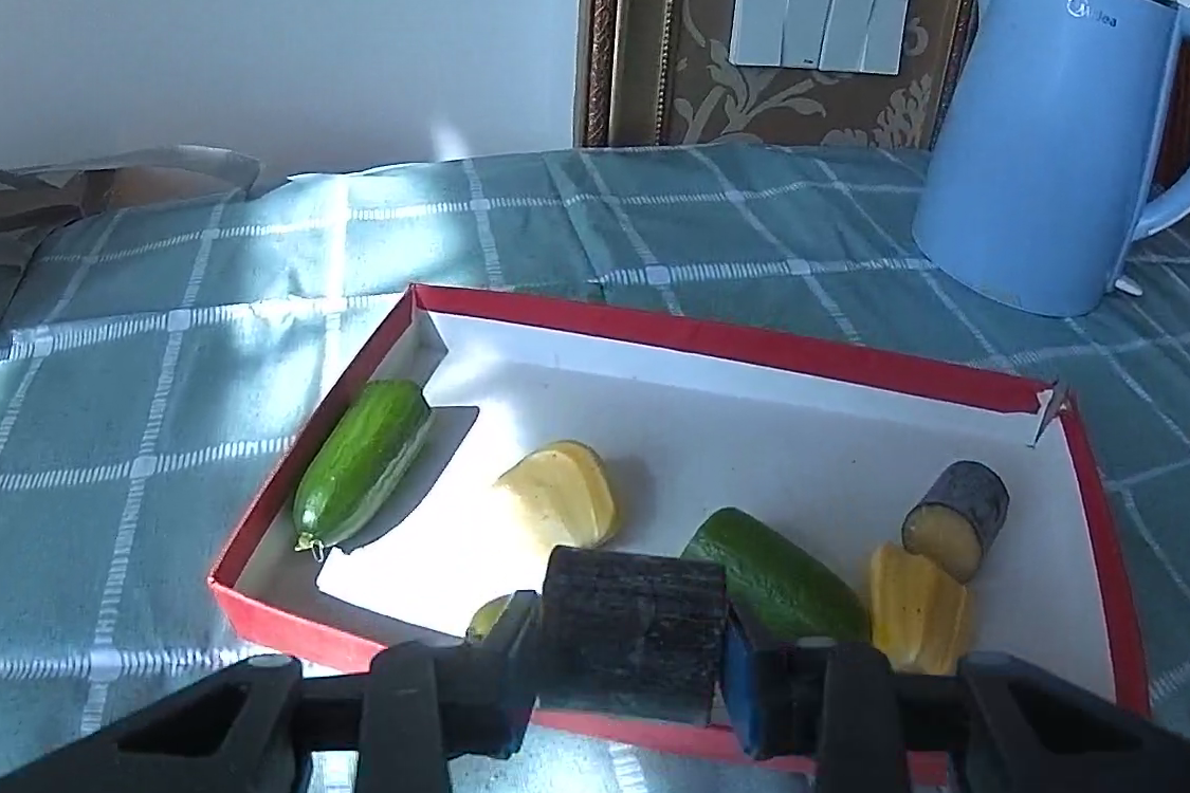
Of the two objects, the cucumber and the blue kettle, the one that is longer in reality is the blue kettle.
toward the blue kettle, the camera-relative depth direction for the red tray at (1104, 527): farther
If the robot picked up the blue kettle, it would carry it to the green avocado by moving it to the left in the frame.
Horizontal move in the image needed to bring the red tray at (1104, 527) to the cucumber: left.
In terms of distance from the viewer, the green avocado is, compared with the blue kettle, closer.
toward the cucumber, the camera-relative depth direction for the blue kettle: closer
